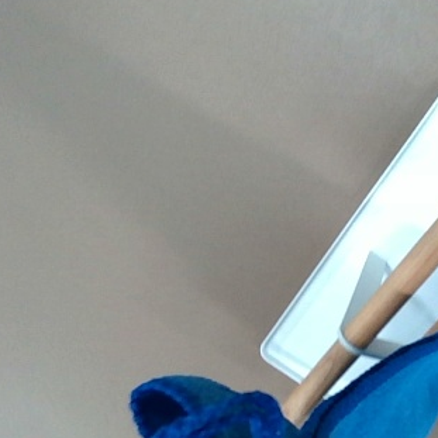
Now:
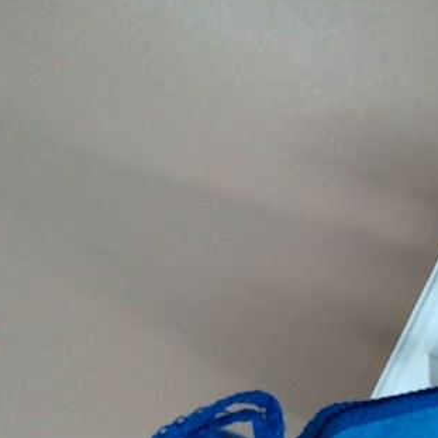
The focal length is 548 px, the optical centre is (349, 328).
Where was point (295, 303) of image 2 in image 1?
[245, 170]
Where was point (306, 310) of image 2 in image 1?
[255, 180]
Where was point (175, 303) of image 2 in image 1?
[123, 145]
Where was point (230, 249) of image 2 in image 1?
[188, 98]
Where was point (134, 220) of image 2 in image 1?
[93, 44]
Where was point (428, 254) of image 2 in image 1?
[387, 146]
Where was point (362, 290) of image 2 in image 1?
[315, 171]
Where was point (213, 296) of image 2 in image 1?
[163, 146]
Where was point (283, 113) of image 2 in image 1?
out of view
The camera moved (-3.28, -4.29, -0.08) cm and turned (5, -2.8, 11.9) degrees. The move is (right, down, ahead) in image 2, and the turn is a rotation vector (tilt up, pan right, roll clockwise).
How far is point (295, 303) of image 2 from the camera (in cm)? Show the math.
Match in image 1: (245, 170)
Lens distortion: small
Without the rotation = (245, 170) rotated by (-5, 2.8, -11.9) degrees = (250, 243)
Disparity in y = 243 - 303 = -60 px
Pixels from centre = 243 - 328 = -85 px
Depth = (focal length * move down - pixels from centre * move ahead) / disparity = (548 * (-4.29) - (-85) * (-0.08)) / (-60) = (-2350.92 - 6.8) / (-60) = -2357.72 / (-60) = 39.3 cm
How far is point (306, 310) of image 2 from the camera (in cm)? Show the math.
Match in image 1: (255, 180)
Lens distortion: small
Without the rotation = (255, 180) rotated by (-5, 2.8, -11.9) degrees = (261, 250)
Disparity in y = 250 - 310 = -60 px
Pixels from centre = 250 - 328 = -78 px
Depth = (focal length * move down - pixels from centre * move ahead) / disparity = (548 * (-4.29) - (-78) * (-0.08)) / (-60) = (-2350.92 - 6.24) / (-60) = -2357.16 / (-60) = 39.3 cm
